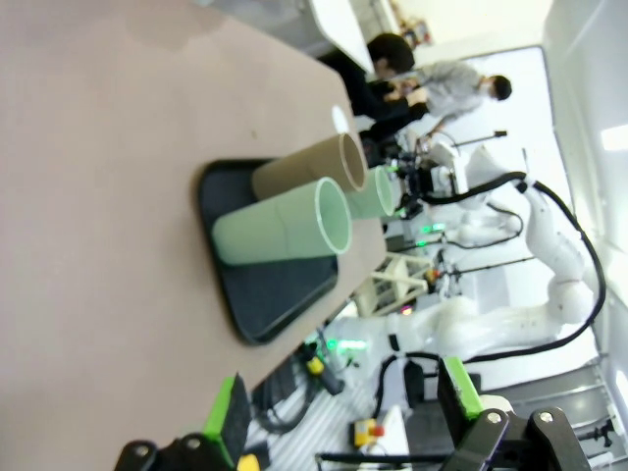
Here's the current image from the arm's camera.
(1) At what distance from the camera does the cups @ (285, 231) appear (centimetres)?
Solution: about 39.1cm
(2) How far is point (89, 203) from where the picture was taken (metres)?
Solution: about 0.296m
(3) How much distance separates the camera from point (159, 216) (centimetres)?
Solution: about 37.5cm
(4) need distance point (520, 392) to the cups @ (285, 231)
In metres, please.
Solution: about 3.718m
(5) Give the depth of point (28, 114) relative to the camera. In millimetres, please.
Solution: about 237mm
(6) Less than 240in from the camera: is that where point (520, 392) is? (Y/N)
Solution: Y
